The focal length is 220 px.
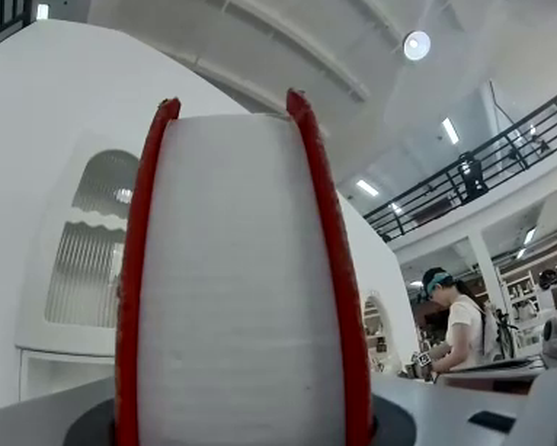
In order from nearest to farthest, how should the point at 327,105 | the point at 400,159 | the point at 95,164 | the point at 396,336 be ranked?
the point at 95,164 < the point at 396,336 < the point at 327,105 < the point at 400,159

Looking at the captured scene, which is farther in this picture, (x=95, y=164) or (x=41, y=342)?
(x=95, y=164)

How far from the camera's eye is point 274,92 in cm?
407.4

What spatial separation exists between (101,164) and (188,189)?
66.9 centimetres

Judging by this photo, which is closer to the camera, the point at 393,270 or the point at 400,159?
the point at 393,270

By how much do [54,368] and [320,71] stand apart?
197.20 inches

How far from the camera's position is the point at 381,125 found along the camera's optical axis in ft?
14.965

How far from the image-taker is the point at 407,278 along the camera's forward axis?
5.353 metres

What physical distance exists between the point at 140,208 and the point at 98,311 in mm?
477

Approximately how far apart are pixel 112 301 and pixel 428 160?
643.8 centimetres

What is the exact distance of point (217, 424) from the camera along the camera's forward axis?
4.3 centimetres

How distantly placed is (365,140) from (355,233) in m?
3.597

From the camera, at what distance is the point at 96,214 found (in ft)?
1.435

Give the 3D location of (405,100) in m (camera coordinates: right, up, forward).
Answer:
(2.615, 2.507, 4.132)

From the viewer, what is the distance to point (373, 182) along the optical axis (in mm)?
5510

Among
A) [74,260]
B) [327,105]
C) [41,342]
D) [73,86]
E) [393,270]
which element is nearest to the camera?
[41,342]

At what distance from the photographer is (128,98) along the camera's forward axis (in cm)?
101.3

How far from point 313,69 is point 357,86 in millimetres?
922

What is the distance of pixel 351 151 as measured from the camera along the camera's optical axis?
16.276ft

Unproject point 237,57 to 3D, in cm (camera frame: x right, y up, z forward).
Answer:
(-57.3, 286.5, 335.3)

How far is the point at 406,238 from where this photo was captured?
4791 mm

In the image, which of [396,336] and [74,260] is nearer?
[74,260]

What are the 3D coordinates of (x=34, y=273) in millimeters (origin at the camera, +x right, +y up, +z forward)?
(-511, -89, 281)
